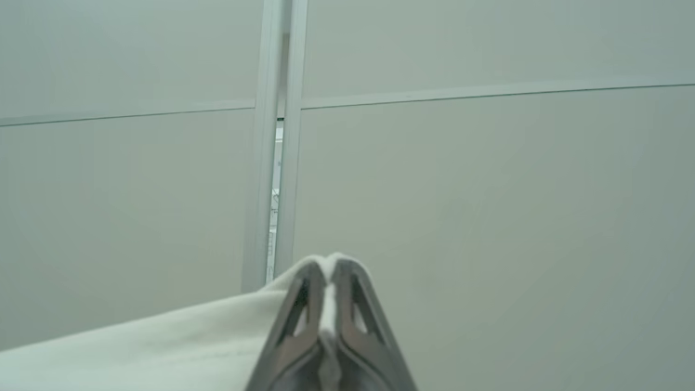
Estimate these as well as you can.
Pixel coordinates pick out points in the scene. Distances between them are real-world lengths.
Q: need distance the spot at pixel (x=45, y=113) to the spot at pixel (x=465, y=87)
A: approx 669 mm
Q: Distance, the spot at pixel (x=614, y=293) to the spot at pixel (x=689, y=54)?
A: 300 mm or so.
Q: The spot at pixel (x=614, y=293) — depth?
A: Roughly 517 mm from the viewpoint.
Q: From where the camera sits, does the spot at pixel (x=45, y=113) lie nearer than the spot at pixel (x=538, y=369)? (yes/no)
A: No.
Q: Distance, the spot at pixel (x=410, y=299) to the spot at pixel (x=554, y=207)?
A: approx 200 mm
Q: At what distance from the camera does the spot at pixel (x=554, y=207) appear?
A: Roughly 553 mm.
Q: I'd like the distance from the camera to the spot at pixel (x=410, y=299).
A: Approximately 540 mm.
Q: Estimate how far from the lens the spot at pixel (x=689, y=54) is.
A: About 571 mm.
